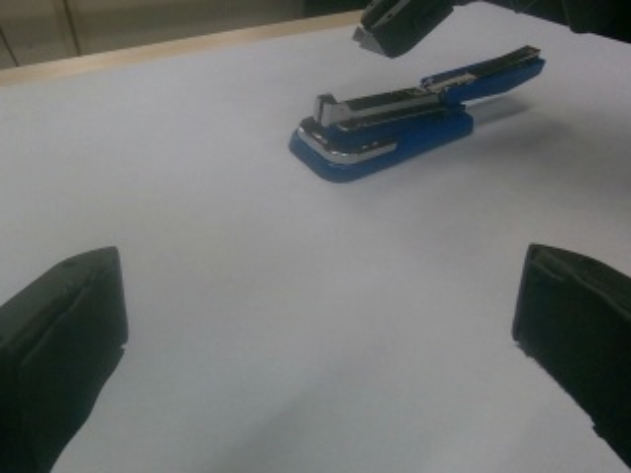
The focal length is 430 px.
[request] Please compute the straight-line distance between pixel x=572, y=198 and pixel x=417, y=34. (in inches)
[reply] 5.5 in
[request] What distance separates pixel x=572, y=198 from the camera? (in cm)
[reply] 27.6 cm
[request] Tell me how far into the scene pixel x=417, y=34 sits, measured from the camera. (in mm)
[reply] 240 mm
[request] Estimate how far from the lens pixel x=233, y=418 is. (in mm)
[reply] 151 mm
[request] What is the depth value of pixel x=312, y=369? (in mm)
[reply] 169 mm
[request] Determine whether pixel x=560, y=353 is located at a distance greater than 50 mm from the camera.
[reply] yes
